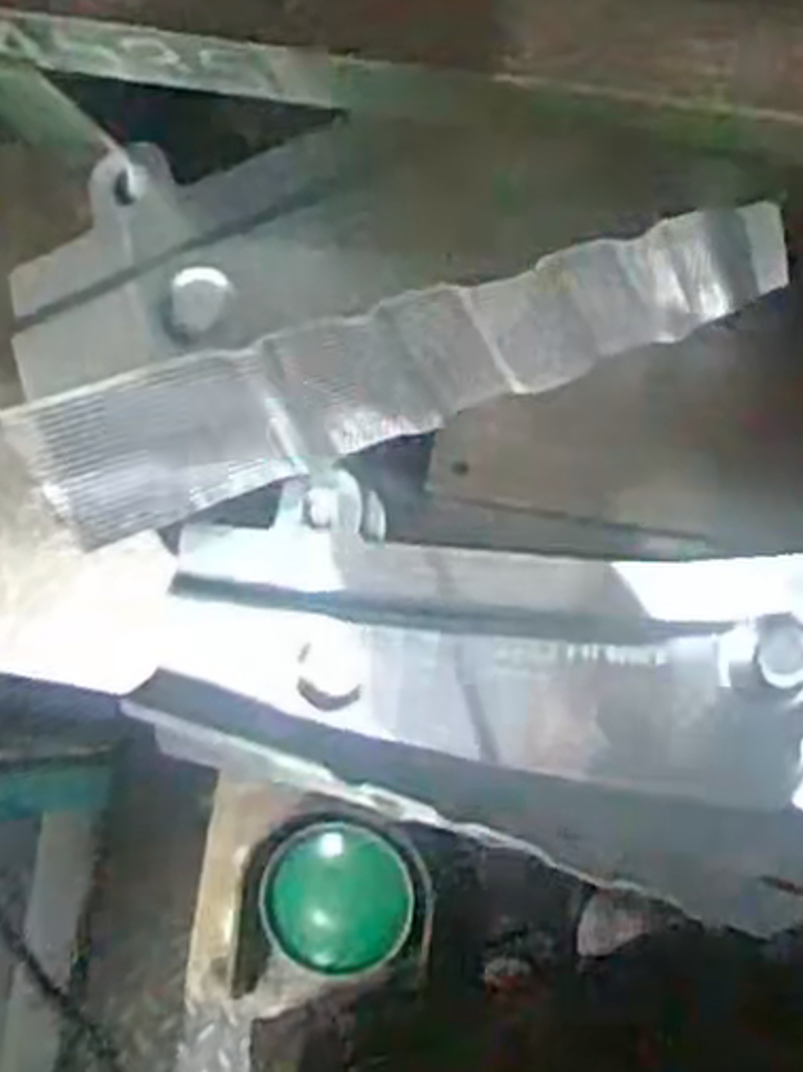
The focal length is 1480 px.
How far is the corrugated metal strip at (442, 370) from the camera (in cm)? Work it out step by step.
Opposite edges: (36, 479), (784, 251)
True span ~ 28.4 cm
Span in the image = sqrt((784 - 36)**2 + (479 - 251)**2) = 782 px
Depth = focal length * true span / span in the image = 1480 * 28.4 / 782 = 53.7 cm
